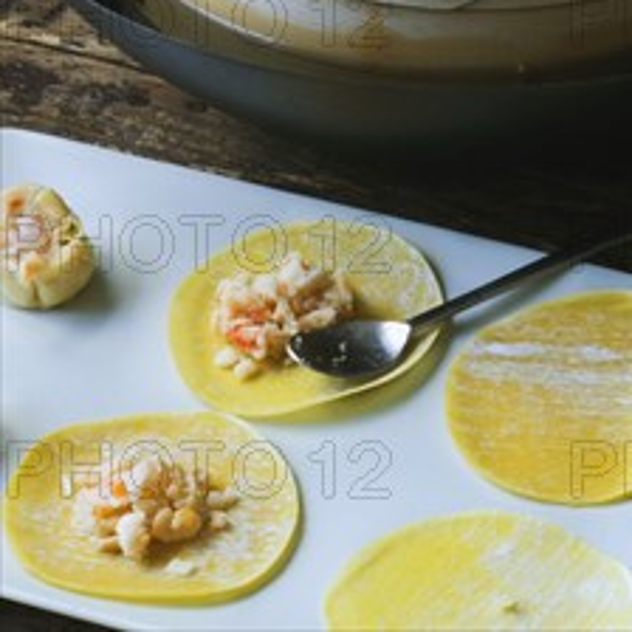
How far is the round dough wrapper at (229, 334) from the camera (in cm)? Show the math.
Opposite edges: (170, 302), (441, 300)
True size ≈ 9.3 cm
Apparent size = √((441 - 170)² + (302 - 300)²) = 271 px
Focal length ≈ 3900 px
Depth = focal length · true size / apparent size = 3900 · 9.3 / 271 = 133.8 cm
